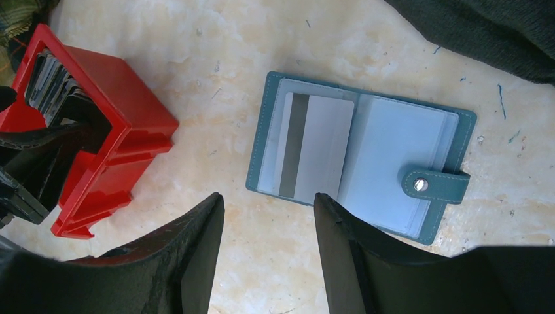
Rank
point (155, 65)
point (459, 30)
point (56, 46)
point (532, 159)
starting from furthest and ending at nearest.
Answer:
point (155, 65) → point (56, 46) → point (532, 159) → point (459, 30)

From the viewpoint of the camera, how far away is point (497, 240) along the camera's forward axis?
0.20 metres

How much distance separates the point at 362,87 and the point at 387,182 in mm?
77

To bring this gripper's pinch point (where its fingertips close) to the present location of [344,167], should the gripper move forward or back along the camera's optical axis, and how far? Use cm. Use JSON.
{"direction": "forward", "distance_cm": 7.8}

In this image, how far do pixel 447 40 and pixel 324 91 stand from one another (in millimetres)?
87

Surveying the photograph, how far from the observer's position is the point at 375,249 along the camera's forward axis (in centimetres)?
7.6

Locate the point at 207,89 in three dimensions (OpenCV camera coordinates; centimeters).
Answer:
(-6.7, -6.7, 27.0)

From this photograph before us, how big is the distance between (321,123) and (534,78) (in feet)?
0.43

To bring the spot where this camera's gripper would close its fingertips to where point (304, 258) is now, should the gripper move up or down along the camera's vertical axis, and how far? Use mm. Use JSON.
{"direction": "down", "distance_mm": 71}

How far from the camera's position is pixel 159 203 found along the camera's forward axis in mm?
310

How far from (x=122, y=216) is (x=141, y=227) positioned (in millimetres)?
30

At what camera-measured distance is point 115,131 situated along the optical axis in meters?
0.21

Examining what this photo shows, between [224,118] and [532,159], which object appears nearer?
[532,159]

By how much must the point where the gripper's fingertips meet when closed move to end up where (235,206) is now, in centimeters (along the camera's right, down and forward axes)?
(-3.7, 2.6, 12.8)

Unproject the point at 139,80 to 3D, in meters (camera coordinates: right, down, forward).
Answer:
(-0.144, -0.082, 0.292)

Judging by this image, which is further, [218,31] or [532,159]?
[218,31]

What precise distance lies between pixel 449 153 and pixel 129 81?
28.7 cm

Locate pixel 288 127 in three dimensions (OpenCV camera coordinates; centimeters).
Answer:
(0.9, -2.5, 22.9)

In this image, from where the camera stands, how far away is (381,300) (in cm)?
6.1

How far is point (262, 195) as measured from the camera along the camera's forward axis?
0.870 ft

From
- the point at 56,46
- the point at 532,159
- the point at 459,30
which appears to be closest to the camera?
the point at 459,30

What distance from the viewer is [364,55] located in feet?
0.72

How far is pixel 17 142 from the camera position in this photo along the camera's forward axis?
0.16 metres

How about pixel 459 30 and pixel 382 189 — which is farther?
pixel 382 189

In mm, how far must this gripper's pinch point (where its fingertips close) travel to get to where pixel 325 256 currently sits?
43

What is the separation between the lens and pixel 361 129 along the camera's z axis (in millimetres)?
218
